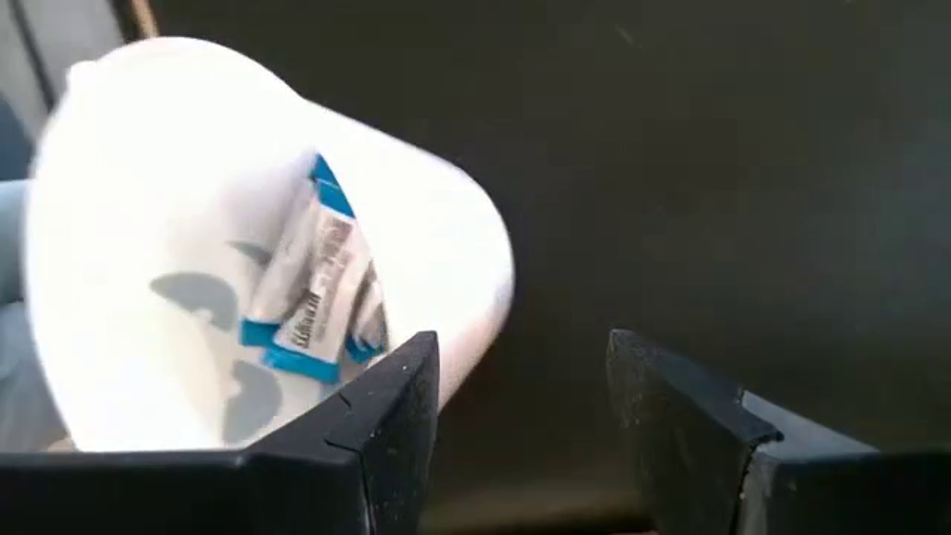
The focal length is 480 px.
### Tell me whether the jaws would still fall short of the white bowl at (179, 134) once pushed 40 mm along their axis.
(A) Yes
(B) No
(A) Yes

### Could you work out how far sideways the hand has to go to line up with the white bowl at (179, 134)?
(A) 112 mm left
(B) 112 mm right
(A) 112 mm left

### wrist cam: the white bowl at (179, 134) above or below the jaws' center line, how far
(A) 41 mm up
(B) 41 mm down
(A) 41 mm up

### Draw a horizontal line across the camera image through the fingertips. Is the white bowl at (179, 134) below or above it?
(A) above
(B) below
(A) above

